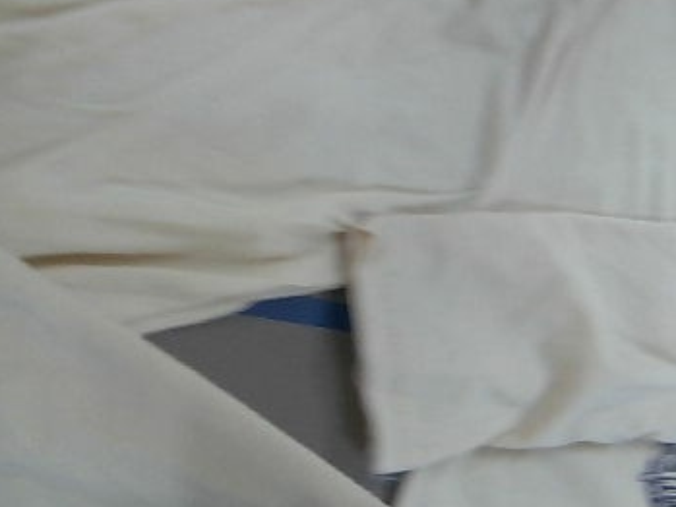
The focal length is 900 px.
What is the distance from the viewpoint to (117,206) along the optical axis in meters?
0.287

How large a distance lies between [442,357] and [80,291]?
0.444 feet

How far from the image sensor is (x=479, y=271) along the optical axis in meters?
0.349

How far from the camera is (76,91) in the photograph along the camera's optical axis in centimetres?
27.9

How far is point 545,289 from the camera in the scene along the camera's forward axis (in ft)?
1.192

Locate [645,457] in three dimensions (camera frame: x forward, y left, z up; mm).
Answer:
(391, -135, -89)

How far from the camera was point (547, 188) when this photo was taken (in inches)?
14.29

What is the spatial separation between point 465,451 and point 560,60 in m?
0.162

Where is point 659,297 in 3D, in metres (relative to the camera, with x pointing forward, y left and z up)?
(0.392, -0.142, -0.019)

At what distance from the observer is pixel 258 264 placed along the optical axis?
311 mm

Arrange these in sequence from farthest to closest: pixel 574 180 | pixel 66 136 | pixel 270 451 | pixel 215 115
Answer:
pixel 574 180
pixel 215 115
pixel 66 136
pixel 270 451

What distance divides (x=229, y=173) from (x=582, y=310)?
16.2 centimetres

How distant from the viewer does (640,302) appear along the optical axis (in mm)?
387

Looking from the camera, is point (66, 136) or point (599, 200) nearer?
point (66, 136)

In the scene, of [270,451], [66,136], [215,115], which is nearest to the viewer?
[270,451]

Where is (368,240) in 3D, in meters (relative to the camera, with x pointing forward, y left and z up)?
(0.329, -0.011, 0.005)

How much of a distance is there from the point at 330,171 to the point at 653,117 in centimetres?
15.9

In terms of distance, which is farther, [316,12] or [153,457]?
[316,12]

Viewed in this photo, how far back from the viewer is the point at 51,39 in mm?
275

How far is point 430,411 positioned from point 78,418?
157 millimetres

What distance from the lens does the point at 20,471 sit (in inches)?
8.73

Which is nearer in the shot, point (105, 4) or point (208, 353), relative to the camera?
point (105, 4)

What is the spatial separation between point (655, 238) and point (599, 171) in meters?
0.044
